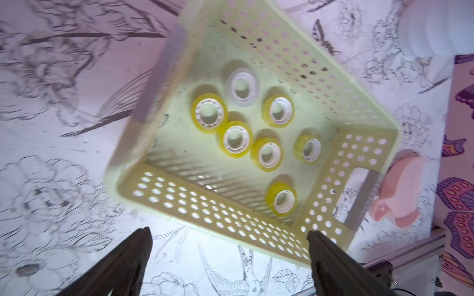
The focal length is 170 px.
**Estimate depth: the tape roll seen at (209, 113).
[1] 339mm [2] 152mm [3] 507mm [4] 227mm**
4

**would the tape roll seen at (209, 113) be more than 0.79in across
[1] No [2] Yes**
2

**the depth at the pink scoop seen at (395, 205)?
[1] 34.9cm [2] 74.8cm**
1

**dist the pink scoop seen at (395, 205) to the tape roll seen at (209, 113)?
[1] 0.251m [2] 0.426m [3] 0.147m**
2

